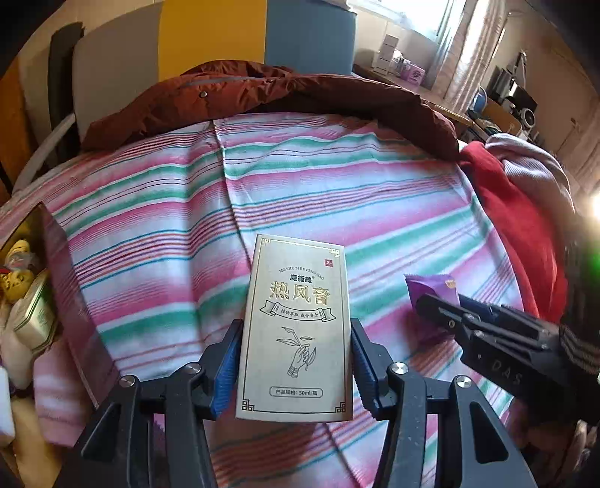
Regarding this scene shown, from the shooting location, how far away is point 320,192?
237 millimetres

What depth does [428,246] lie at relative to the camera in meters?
0.227

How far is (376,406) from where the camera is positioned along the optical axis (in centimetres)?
6.1

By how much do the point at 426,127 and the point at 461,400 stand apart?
441 millimetres

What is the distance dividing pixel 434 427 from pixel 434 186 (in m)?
0.331

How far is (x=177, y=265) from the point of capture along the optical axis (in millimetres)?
173

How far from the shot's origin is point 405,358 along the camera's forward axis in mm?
153

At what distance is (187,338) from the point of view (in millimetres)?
146

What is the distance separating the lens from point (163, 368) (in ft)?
0.415

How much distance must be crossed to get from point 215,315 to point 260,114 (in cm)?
32.7

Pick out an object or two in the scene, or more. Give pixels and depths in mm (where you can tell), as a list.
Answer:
- dark red box (63, 270)
- red garment (517, 225)
- brown padded jacket (300, 98): 328 mm

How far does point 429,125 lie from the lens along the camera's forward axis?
31.4 centimetres

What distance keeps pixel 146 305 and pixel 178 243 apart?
6.3 centimetres

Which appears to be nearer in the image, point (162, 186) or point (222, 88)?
point (162, 186)

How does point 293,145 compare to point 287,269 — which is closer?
point 287,269

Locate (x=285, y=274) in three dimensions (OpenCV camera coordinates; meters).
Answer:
(-0.004, 0.005, 0.095)

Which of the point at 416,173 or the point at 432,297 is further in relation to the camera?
the point at 416,173

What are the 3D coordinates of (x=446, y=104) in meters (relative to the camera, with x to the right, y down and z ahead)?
(0.880, -0.920, 0.884)
